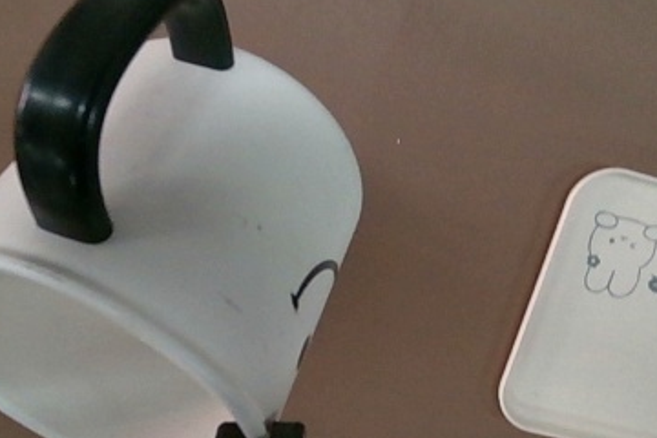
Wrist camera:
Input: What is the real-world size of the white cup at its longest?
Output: ~11.3 cm
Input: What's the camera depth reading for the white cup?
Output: ~13.1 cm
